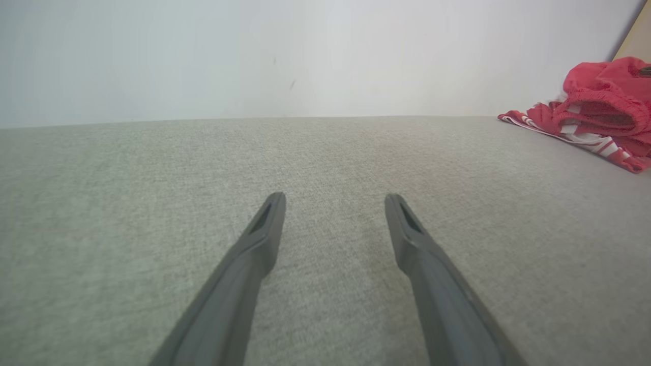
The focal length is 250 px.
Estimate the extra distance from the camera to the plain white wall at (x=204, y=56) compared with the spot at pixel (x=534, y=231). Use centimeters. Answer: 22.0
Estimate the extra distance from the camera to the spot at pixel (x=464, y=158) compared with the spot at pixel (x=364, y=273). Use centimeters. Answer: 12.1
Estimate the extra distance from the camera to the spot at pixel (x=277, y=39) compared with the spot at pixel (x=385, y=302). Use centimeters. Answer: 30.2
